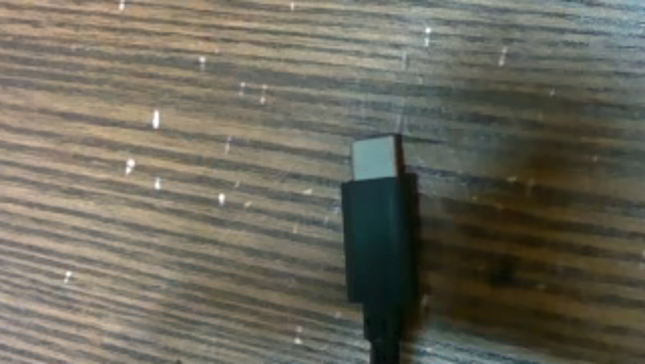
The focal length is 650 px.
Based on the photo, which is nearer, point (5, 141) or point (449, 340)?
point (449, 340)

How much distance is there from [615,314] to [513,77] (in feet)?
0.137

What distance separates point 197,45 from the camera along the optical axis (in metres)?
0.123

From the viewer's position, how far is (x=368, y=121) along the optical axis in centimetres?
11.3

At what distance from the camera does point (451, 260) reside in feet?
0.360

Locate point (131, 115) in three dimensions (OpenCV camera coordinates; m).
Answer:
(-0.036, -0.013, 0.129)

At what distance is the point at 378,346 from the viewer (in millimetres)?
111

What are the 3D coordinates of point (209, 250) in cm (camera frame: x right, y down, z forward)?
(-2.1, 1.3, 12.6)

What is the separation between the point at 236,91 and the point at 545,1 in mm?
56

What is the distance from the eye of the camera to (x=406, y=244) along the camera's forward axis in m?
0.106

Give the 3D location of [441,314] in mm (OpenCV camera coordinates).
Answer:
(21, 23, 111)

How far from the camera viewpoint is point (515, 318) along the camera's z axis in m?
0.107

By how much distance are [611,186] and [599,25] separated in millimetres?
25

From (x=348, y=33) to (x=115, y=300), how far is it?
7.0 centimetres

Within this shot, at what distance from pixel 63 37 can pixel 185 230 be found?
0.046 meters

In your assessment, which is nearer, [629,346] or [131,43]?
[629,346]

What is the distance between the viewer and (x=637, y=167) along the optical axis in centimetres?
9.8

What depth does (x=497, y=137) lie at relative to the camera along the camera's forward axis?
0.346ft

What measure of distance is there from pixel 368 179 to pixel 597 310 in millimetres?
43

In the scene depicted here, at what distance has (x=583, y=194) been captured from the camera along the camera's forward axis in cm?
10.2
